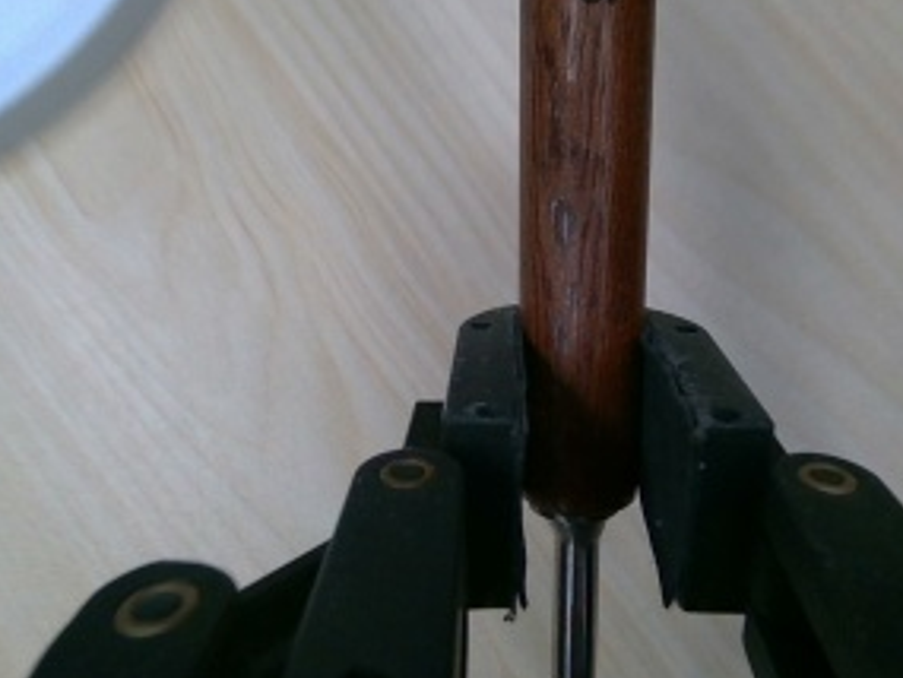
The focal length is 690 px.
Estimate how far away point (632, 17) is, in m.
0.085
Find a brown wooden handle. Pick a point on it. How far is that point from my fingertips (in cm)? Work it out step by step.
Where the fingertips would meet: at (562, 366), depth ≈ 11.2 cm
Brown wooden handle: at (587, 39), depth ≈ 8.5 cm
Forward = object depth - fingertip depth = 8.5 - 11.2 = -2.7 cm
Right of the fingertips ≈ 0.1 cm
Down from the fingertips ≈ -4.2 cm
Distance = √(forward² + right² + down²) = √((-2.7)² + 0.1² + (-4.2)²) = 5.0 cm
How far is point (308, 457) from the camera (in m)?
0.163
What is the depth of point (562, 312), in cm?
9.1
